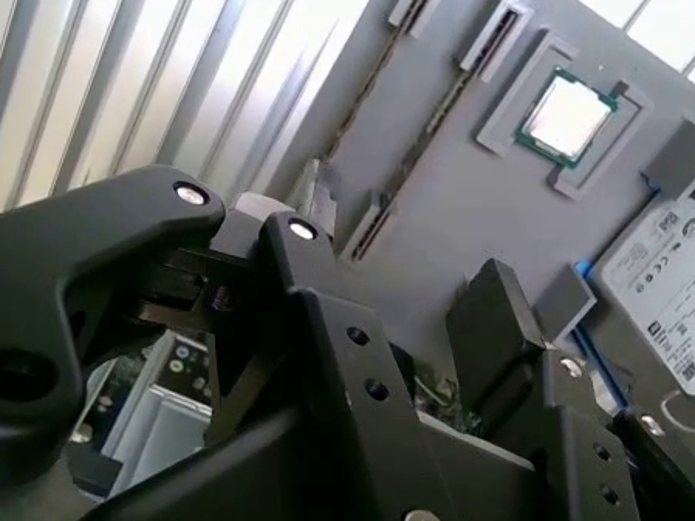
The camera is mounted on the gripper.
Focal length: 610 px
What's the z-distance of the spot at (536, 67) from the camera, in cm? Approximately 27.2 cm.
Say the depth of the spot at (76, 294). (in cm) Approximately 7.7 cm.
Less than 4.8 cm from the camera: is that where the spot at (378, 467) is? No.
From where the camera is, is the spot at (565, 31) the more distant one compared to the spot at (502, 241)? No.
